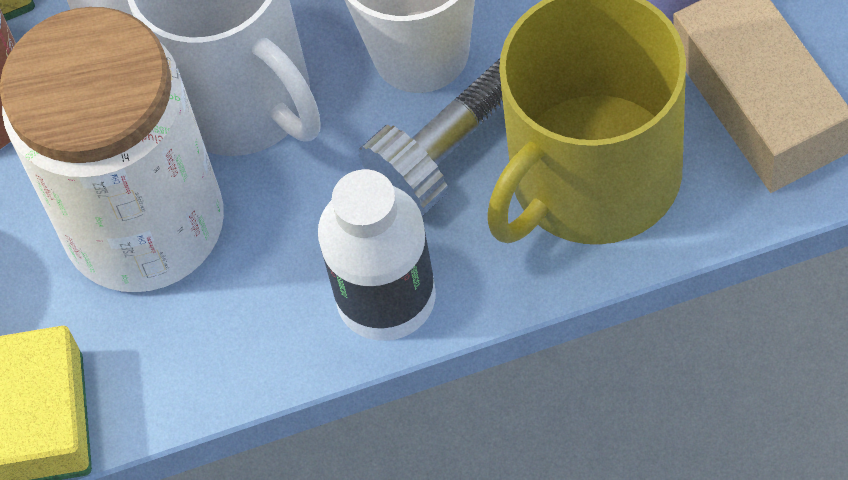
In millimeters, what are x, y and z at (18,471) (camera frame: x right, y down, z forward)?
(-200, 114, 1114)

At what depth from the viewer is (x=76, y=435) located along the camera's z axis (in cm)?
110.7

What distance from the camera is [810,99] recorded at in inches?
45.22

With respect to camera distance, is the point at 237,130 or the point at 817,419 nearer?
the point at 237,130

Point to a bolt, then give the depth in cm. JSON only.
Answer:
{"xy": [432, 142], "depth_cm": 116.5}

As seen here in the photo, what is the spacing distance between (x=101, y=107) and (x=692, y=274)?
1.032 ft

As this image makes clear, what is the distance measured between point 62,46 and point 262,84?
0.125m

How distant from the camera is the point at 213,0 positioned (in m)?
1.211

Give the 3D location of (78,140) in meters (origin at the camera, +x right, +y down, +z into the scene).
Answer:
(-0.160, -0.046, 1.047)

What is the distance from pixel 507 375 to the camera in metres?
2.018

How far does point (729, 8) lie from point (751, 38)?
22mm

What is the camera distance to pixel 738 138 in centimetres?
117.8

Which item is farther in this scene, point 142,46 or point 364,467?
point 364,467

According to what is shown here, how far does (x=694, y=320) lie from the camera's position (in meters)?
2.027

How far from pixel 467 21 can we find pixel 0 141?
260mm

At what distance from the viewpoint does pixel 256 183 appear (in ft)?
3.940

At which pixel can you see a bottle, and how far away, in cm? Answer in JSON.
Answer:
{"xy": [377, 257], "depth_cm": 108.2}

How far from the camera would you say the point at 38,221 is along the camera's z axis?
1202 millimetres
